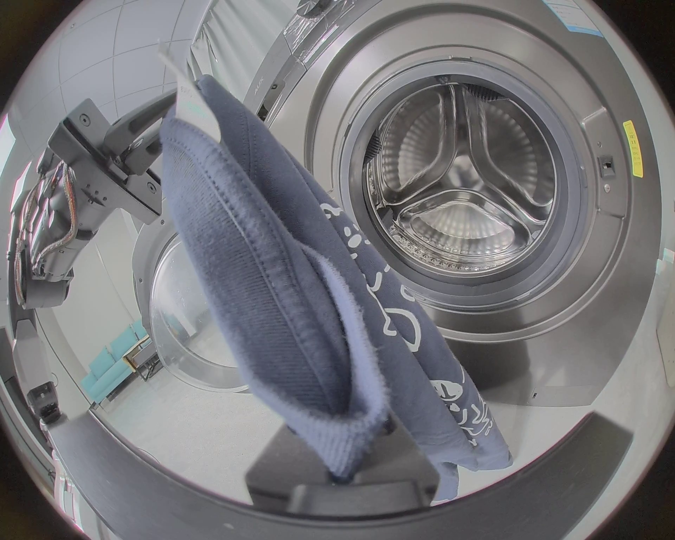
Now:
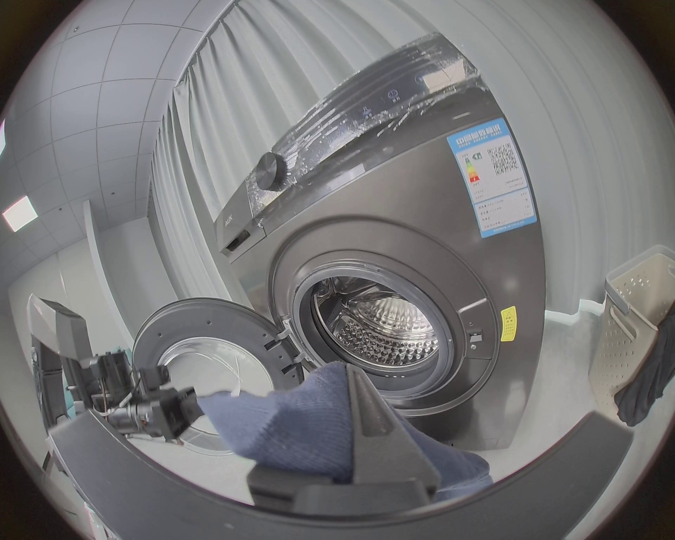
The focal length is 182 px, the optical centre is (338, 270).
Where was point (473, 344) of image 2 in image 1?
[606, 181]
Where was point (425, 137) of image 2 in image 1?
out of view
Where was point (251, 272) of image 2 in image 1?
[283, 139]
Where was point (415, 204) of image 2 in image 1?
out of view
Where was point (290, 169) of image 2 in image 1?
out of view
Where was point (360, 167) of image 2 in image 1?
out of view
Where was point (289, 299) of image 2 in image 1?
[334, 158]
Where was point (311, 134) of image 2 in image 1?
out of view
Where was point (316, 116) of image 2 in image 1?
out of view
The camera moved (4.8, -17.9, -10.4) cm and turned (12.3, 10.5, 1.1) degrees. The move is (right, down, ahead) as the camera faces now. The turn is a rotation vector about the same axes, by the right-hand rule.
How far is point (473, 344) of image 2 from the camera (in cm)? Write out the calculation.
Match in image 1: (606, 181)
Lens distortion: too large to triangulate
Depth by eye ~ 21.7 cm
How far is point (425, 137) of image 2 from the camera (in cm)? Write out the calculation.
Match in image 1: out of view, so can't triangulate
Depth by eye ~ 15.1 cm
